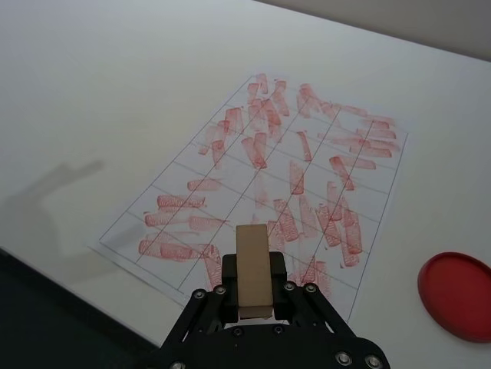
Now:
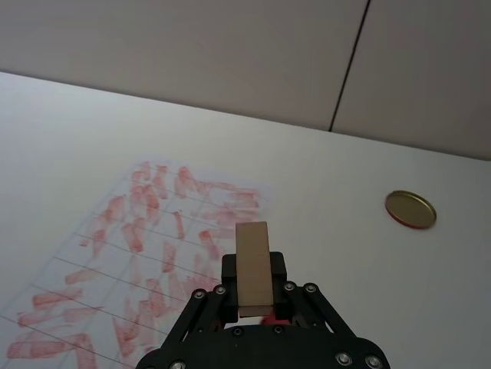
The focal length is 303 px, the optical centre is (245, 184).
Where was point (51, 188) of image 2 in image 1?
[163, 91]
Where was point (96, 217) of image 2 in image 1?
[213, 127]
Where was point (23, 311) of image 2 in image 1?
[148, 211]
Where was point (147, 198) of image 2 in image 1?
[267, 113]
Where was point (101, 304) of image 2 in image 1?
[226, 217]
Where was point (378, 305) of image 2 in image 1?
out of view
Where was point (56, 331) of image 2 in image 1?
[183, 237]
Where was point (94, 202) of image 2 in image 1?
[210, 110]
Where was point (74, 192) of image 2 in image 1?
[188, 97]
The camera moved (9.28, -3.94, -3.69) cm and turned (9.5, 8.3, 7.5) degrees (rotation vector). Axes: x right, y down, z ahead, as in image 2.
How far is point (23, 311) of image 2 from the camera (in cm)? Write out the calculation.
Same point in image 1: (148, 211)
Lens distortion: small
Corrected for the turn = (148, 211) rotated by (-9.5, -8.3, -7.5) degrees = (101, 283)
Parallax in x = 101 - 23 = 78 px
Pixels from centre = 101 - 245 = -144 px
Depth = (focal length · move right - pixels from centre · move ahead) / parallax = (303 · 9.28 - (-144) · (-3.69)) / 78 = (2811.84 - 531.36) / 78 = 2280.48 / 78 = 29.2 cm
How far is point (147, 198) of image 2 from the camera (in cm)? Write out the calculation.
Same point in image 1: (267, 113)
Lens distortion: small
Corrected for the turn = (267, 113) rotated by (-9.5, -8.3, -7.5) degrees = (217, 165)
Parallax in x = 217 - 147 = 70 px
Pixels from centre = 217 - 245 = -28 px
Depth = (focal length · move right - pixels from centre · move ahead) / parallax = (303 · 9.28 - (-28) · (-3.69)) / 70 = (2811.84 - 103.32) / 70 = 2708.52 / 70 = 38.7 cm
